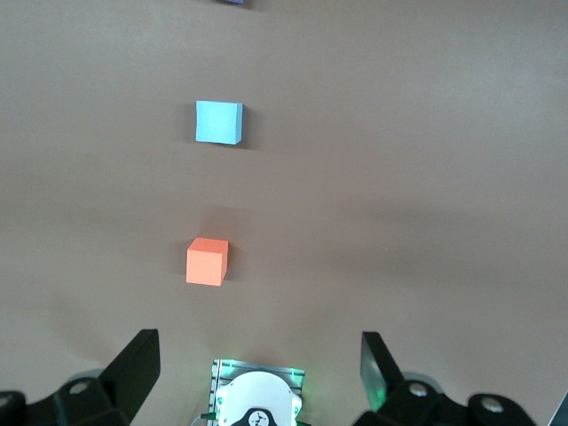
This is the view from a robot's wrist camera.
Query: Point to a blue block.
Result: [218, 122]
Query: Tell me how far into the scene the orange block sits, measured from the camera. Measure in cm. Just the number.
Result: 58.4
